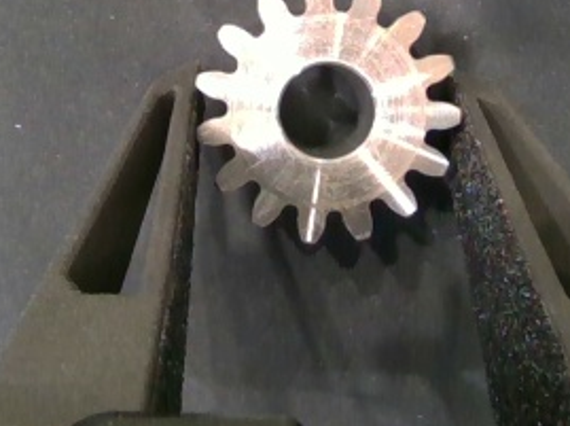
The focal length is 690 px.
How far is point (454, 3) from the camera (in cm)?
13.2
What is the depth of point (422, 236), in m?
0.135
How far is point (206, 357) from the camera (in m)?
0.137
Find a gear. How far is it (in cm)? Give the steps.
Location: (354, 153)
Opposite edges: (213, 119), (430, 100)
Span in the image = √((430 - 213)² + (119 - 100)²) = 218 px
Actual span ≈ 3.6 cm
Depth = focal length × actual span / span in the image = 690 × 3.6 / 218 = 11.4 cm
